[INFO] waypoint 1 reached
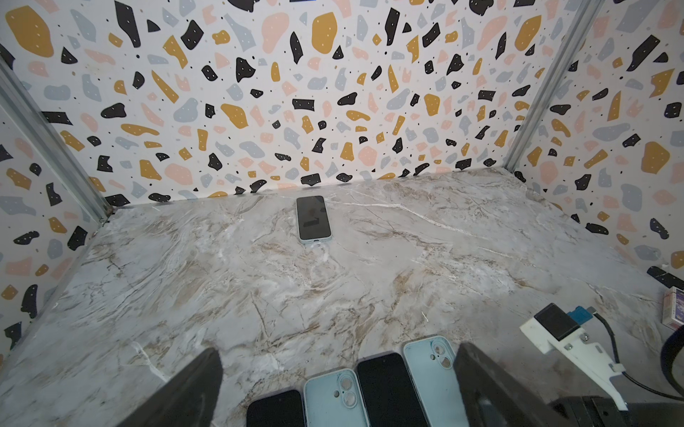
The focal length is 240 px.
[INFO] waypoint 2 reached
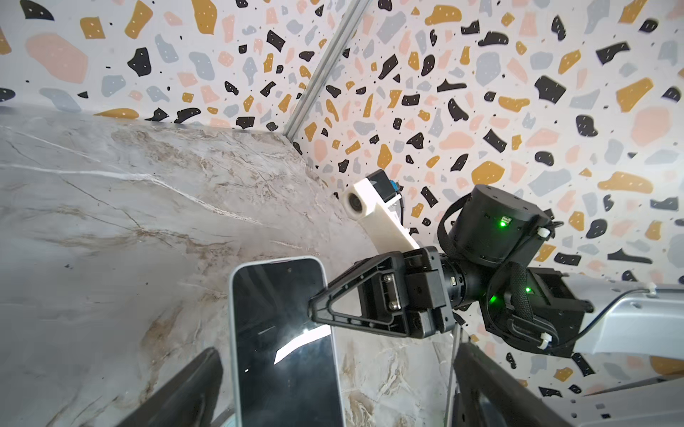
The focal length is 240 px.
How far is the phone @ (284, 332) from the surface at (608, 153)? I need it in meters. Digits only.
0.689
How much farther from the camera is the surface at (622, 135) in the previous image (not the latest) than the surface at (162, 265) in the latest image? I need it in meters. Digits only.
0.255
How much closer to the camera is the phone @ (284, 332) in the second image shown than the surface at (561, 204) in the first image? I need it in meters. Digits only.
0.515
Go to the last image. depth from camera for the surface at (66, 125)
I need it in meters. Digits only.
0.335
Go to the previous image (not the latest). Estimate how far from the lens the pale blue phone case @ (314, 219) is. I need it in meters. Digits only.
0.563
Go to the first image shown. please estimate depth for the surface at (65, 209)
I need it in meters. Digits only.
0.523
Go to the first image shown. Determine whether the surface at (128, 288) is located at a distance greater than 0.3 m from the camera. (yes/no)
yes
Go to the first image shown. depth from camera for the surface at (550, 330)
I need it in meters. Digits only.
0.256
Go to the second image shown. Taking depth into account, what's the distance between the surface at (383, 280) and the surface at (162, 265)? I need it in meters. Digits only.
0.272
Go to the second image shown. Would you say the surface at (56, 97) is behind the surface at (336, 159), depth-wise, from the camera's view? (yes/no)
no
